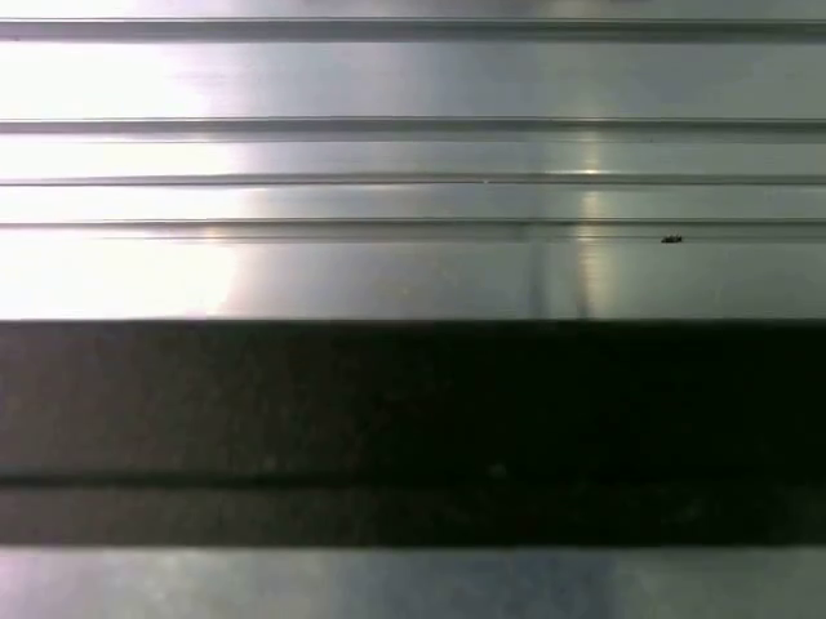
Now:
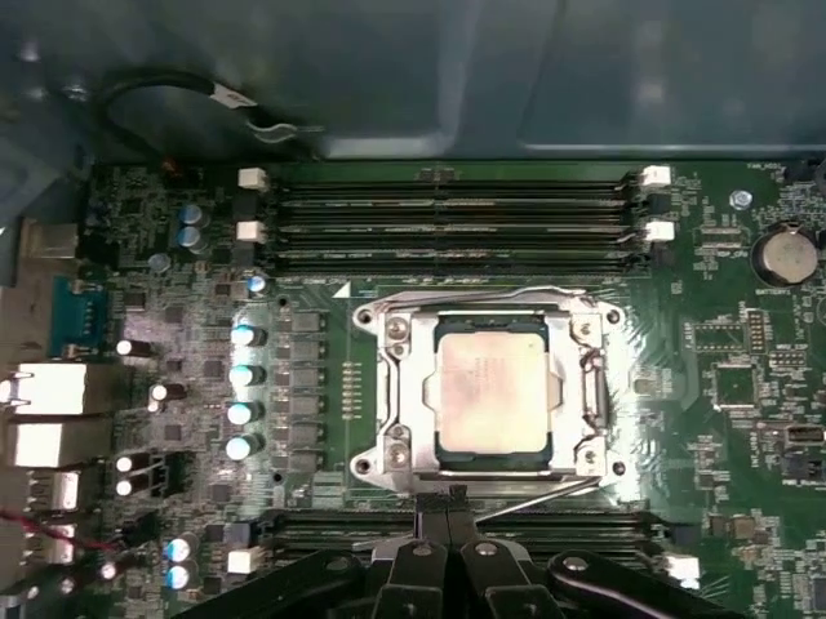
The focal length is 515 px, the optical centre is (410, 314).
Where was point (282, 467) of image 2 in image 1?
out of view
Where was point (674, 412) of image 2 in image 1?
out of view
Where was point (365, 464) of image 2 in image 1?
out of view
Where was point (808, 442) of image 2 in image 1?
out of view
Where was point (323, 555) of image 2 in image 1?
on the gripper
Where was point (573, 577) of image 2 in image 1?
on the gripper
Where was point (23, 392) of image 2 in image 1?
out of view
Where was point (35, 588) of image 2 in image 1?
out of view
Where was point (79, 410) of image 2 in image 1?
out of view
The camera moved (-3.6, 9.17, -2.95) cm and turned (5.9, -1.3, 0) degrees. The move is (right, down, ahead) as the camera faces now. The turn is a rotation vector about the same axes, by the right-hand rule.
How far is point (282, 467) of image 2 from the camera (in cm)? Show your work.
In image 1: out of view, so can't triangulate
Estimated depth ≈ 19.0 cm
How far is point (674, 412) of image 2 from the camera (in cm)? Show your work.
In image 1: out of view, so can't triangulate
Estimated depth ≈ 19.0 cm
